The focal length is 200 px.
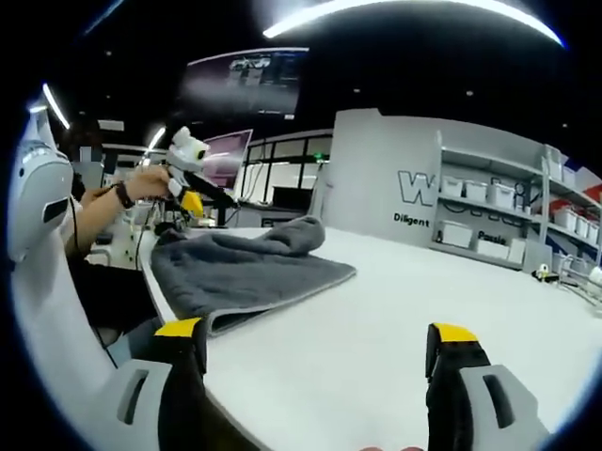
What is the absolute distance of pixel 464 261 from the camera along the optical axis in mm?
781

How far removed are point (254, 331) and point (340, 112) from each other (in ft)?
12.022

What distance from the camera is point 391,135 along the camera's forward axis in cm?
263.9

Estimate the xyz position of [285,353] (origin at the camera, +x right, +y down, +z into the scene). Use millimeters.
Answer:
(-24, 113, 162)

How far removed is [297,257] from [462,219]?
269.5cm

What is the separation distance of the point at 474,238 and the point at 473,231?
0.091 m

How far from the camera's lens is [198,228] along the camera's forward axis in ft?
2.082

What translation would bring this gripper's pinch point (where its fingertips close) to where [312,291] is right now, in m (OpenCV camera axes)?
(-0.008, 0.034, 0.169)

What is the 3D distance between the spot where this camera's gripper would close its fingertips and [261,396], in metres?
0.082

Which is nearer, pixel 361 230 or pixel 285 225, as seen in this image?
pixel 285 225

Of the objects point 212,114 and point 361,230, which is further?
point 361,230

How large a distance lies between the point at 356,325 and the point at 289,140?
493.6cm

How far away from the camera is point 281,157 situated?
4649mm

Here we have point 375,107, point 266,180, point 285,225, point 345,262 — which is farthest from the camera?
point 266,180

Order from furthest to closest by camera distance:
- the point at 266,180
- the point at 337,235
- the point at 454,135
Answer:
the point at 266,180 > the point at 454,135 > the point at 337,235

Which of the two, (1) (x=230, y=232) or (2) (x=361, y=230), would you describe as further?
(2) (x=361, y=230)

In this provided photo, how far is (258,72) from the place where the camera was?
1.870ft

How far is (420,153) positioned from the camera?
243.6 centimetres

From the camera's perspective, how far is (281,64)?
56.2 centimetres

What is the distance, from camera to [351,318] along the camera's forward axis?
24.3 cm

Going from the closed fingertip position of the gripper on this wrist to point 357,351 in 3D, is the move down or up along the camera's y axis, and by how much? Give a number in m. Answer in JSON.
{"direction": "down", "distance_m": 0.067}

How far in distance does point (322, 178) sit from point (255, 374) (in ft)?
9.583

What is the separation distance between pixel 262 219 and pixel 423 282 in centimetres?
225.6

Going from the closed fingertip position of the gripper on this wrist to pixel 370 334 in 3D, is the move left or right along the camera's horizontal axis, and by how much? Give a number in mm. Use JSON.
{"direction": "right", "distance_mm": 59}

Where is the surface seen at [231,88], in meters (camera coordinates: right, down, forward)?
(-0.310, -0.569, 0.583)

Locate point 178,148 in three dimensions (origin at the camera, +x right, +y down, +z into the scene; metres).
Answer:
(-0.256, -0.164, 0.296)

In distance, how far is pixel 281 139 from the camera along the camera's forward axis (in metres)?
4.594
